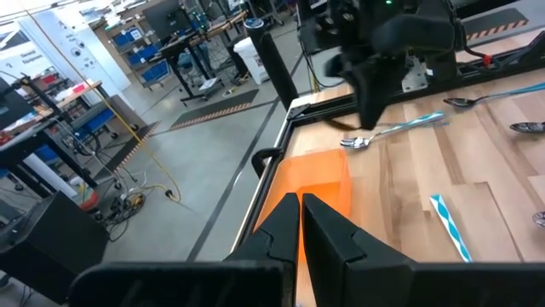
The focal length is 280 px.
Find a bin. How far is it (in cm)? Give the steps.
Pixel: (244, 49)
Endpoints: (240, 41), (261, 82)
Size in the image = sqrt((261 - 240)^2 + (82 - 41)^2) = 46 px
Real size: about 62.1 cm
Depth = focal length * real size / size in the image = 280 * 62.1 / 46 = 378.0 cm
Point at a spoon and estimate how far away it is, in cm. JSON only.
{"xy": [354, 143], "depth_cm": 56.5}
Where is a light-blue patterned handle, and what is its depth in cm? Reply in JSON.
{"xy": [434, 116], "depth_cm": 53.1}
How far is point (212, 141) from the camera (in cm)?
321.5
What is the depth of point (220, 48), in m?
5.30
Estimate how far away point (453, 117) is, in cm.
51.7
